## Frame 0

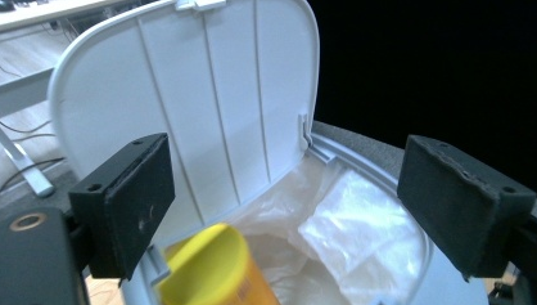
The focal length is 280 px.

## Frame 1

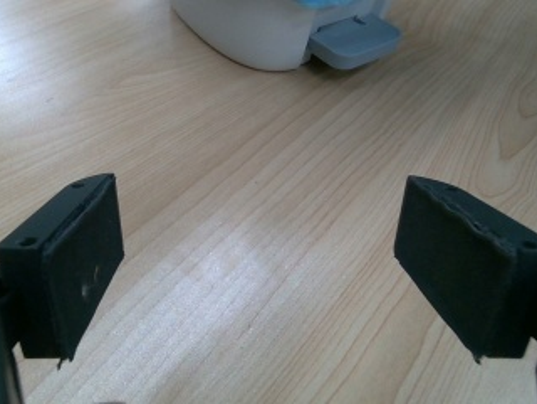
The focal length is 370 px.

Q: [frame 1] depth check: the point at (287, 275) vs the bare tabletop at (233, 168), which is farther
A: the bare tabletop at (233, 168)
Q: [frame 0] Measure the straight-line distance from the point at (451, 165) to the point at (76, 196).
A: about 3.8 inches
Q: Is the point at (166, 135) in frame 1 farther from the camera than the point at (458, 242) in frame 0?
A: yes
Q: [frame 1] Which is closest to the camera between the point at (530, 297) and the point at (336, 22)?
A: the point at (530, 297)
